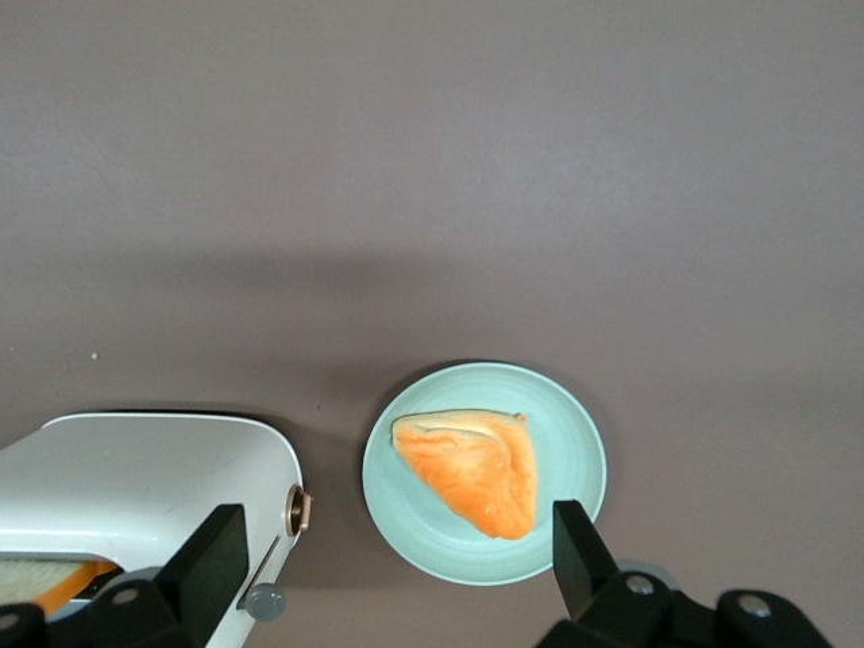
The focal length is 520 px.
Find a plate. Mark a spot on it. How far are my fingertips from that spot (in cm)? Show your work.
Where the fingertips would meet: pixel (405, 503), depth ≈ 15.5 cm
Plate: pixel (575, 447), depth ≈ 43.5 cm
Forward = object depth - fingertip depth = 43.5 - 15.5 = 28.0 cm
Right of the fingertips ≈ 12.5 cm
Down from the fingertips ≈ 4.9 cm
Distance = sqrt(forward^2 + right^2 + down^2) = sqrt(28.0^2 + 12.5^2 + 4.9^2) = 31.1 cm
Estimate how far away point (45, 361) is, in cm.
44.1
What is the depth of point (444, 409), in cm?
43.8
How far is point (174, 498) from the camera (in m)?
0.315
